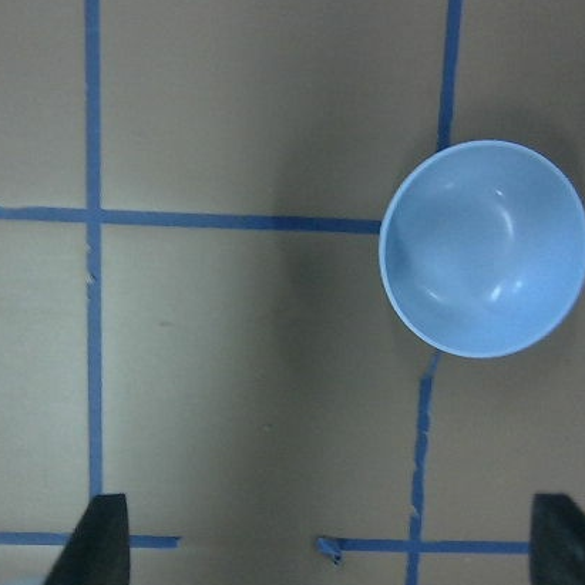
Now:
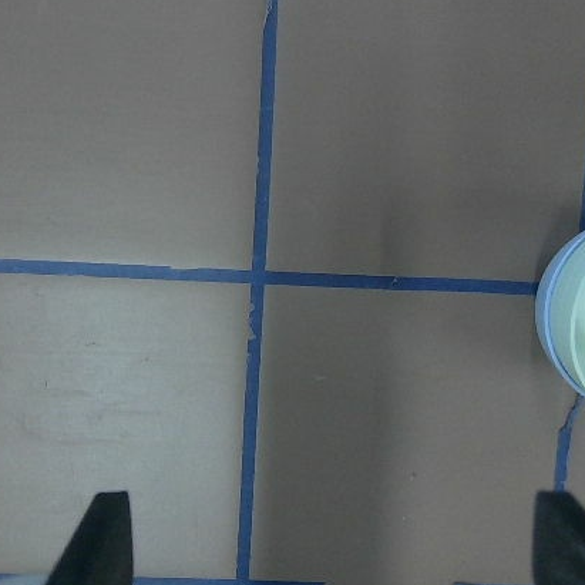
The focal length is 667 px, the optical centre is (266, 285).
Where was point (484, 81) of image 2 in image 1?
[328, 1]
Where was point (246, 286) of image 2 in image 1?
[82, 226]
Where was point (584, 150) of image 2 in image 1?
[439, 76]
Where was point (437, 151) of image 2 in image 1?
[280, 78]
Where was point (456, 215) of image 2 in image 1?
[303, 148]
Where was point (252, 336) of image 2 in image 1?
[91, 280]
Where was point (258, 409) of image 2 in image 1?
[101, 356]
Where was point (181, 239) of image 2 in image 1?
[9, 176]
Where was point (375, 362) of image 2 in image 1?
[222, 306]
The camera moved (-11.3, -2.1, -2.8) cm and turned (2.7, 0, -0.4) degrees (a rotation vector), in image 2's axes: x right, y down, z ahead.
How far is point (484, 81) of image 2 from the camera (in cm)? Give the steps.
Match in image 1: (328, 1)
Lens distortion: small
With the camera's turn undone = (328, 1) rotated by (-2.7, 0, 0.4) degrees = (329, 38)
Shift in x = 329 - 484 = -155 px
Pixels from centre = 329 - 266 = 63 px
Depth = (focal length * move right - pixels from centre * move ahead) / shift = (667 * (-11.3) - 63 * (-2.8)) / (-155) = (-7537.1 - (-176.4)) / (-155) = -7360.7 / (-155) = 47.5 cm
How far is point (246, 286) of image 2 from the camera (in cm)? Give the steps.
Match in image 1: (82, 226)
Lens distortion: small
With the camera's turn undone = (82, 226) rotated by (-2.7, 0, 0.4) degrees = (83, 256)
Shift in x = 83 - 246 = -163 px
Pixels from centre = 83 - 266 = -183 px
Depth = (focal length * move right - pixels from centre * move ahead) / shift = (667 * (-11.3) - (-183) * (-2.8)) / (-163) = (-7537.1 - 512.4) / (-163) = -8049.5 / (-163) = 49.4 cm
